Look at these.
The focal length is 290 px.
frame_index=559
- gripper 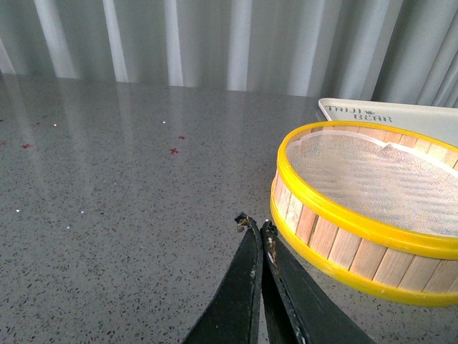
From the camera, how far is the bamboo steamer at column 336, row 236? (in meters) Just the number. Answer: 0.223
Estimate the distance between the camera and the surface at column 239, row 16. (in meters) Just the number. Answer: 0.611
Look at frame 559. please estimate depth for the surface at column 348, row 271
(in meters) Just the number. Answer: 0.228
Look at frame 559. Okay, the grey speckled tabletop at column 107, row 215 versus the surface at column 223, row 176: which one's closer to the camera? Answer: grey speckled tabletop at column 107, row 215
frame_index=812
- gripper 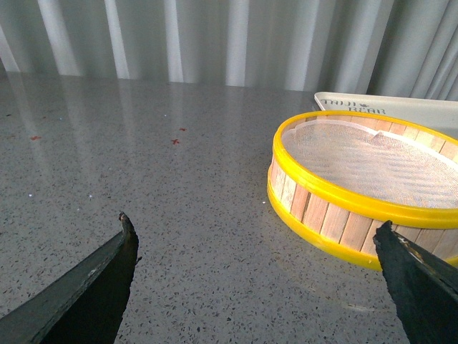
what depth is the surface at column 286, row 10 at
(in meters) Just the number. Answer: 0.636
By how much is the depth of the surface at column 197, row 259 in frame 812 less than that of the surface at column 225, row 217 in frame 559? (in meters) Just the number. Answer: 0.054
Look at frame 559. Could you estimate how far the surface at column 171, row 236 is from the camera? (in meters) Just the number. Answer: 0.270
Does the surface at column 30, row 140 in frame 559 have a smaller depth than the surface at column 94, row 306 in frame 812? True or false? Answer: false
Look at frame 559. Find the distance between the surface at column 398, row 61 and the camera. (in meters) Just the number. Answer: 0.658
